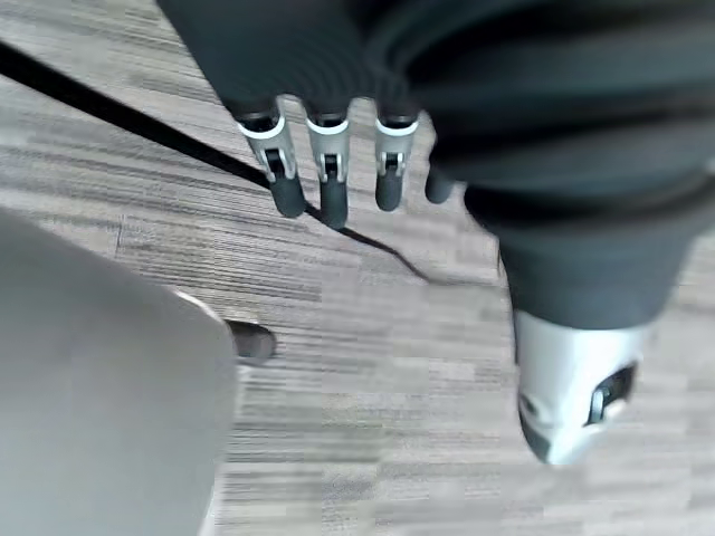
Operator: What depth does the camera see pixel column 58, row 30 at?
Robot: 56.7 centimetres
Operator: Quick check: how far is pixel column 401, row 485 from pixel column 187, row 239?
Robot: 58.5 centimetres
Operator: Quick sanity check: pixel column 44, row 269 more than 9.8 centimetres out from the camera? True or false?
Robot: true
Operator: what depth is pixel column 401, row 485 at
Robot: 63.0 centimetres
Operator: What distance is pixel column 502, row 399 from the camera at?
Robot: 71.2 centimetres
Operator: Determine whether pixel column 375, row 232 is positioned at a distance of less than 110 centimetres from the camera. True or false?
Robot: true
